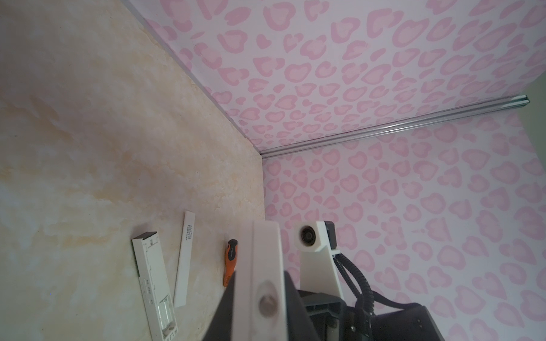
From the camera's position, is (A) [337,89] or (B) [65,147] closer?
(B) [65,147]

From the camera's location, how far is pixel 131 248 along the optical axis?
0.897 ft

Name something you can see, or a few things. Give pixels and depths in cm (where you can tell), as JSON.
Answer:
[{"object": "orange-handled screwdriver", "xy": [231, 261]}, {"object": "remote", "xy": [155, 277], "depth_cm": 27.7}, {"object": "white cover plate", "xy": [184, 258], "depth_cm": 36.3}]

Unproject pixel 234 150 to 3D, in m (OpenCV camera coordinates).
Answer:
(-0.130, -0.062, 0.653)

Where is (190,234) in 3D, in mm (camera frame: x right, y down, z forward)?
(-162, 117, 387)

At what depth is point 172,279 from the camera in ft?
1.10

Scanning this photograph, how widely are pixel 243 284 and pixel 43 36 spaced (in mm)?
335

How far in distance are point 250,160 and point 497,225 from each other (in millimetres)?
837

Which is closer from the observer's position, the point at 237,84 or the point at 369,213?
the point at 237,84

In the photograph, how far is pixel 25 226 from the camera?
17.5 centimetres

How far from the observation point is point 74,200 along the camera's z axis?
0.21 metres

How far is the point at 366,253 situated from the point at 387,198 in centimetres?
21.3

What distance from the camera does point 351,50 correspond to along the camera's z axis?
517 mm

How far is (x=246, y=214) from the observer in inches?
26.41

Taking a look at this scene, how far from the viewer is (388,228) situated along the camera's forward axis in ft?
2.58

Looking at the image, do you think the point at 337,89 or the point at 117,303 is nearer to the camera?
the point at 117,303

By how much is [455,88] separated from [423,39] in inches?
11.80

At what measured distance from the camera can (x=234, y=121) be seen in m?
0.72
